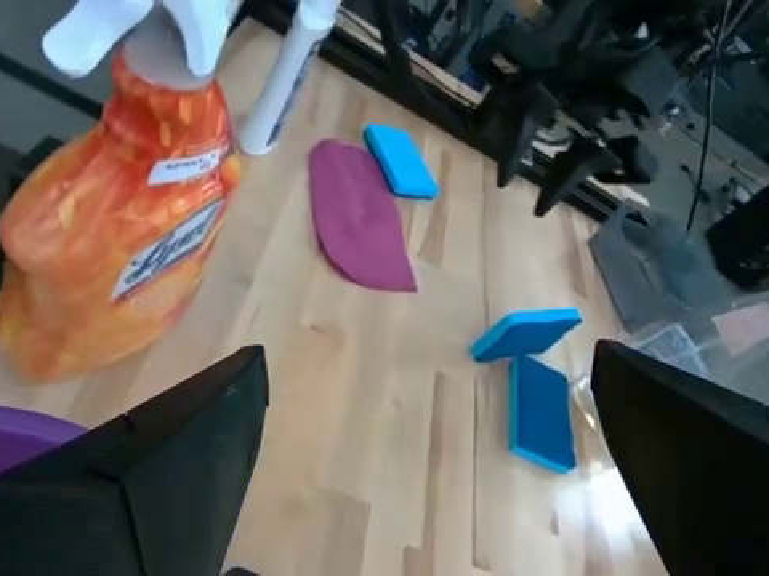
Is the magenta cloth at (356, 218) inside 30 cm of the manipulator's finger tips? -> No.
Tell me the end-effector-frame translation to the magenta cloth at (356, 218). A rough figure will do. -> Left 5 cm / down 7 cm / forward 43 cm.
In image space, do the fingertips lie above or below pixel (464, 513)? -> Above.
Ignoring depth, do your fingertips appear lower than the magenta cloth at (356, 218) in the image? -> Yes.
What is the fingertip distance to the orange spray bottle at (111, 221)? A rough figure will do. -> About 19 cm.
